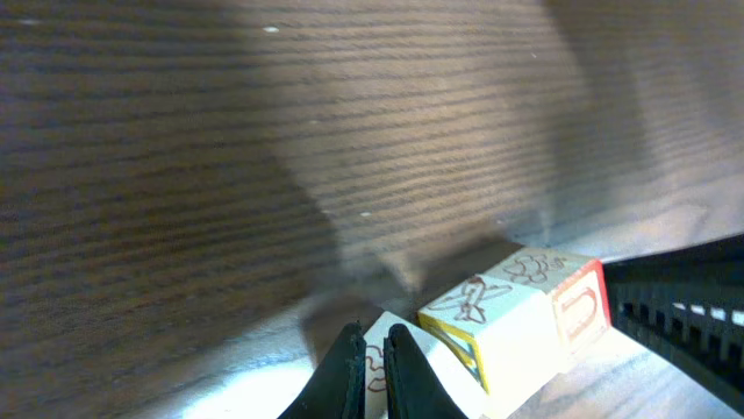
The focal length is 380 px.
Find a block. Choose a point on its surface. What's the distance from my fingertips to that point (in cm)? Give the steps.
Where the fingertips would meet: at (371, 344), depth ≈ 9.5 cm
Block: at (489, 318), depth ≈ 11.1 cm
Ahead = object depth − fingertip depth = 11.1 − 9.5 = 1.6 cm
Right of the fingertips ≈ 3.5 cm
Down from the fingertips ≈ -0.2 cm
Distance = √(ahead² + right² + down²) = √(1.6² + 3.5² + (-0.2)²) = 3.9 cm
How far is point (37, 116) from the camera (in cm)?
7.9
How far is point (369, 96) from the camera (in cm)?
11.7
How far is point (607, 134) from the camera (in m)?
0.184
